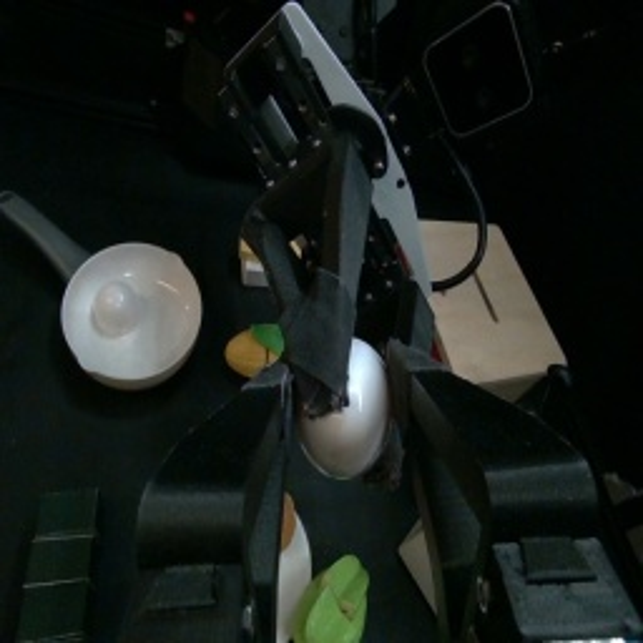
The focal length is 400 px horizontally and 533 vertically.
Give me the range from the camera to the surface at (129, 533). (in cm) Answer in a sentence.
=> The distance from the camera to the surface at (129, 533) is 29.2 cm.
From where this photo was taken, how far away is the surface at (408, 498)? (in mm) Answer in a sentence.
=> Along the camera's viewing axis, the surface at (408, 498) is 382 mm out.
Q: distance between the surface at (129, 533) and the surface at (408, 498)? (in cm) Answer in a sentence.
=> distance from the surface at (129, 533) to the surface at (408, 498) is roughly 24.4 cm
